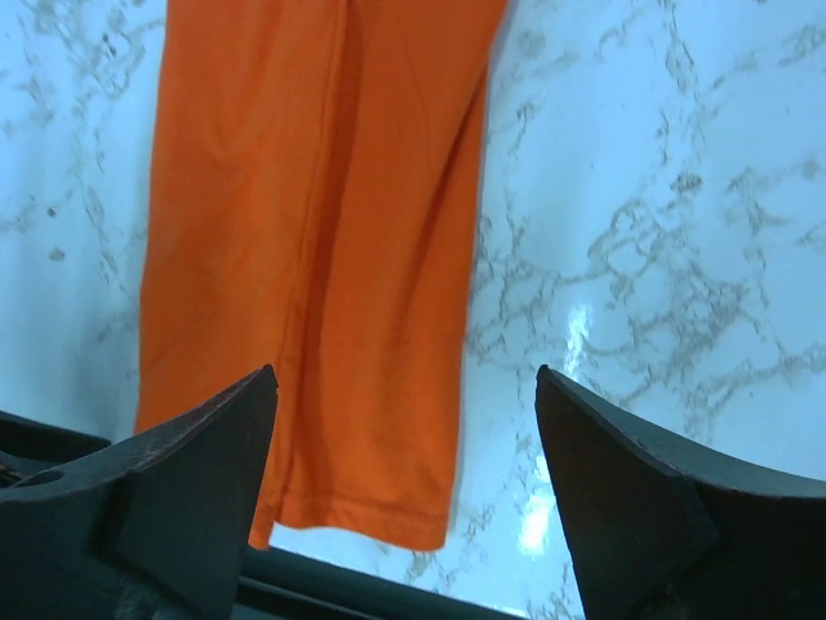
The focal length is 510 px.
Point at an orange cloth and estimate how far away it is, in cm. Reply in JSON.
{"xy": [316, 155], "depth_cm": 23.6}
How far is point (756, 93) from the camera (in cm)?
21.8
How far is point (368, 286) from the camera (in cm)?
24.5
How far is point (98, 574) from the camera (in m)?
0.065
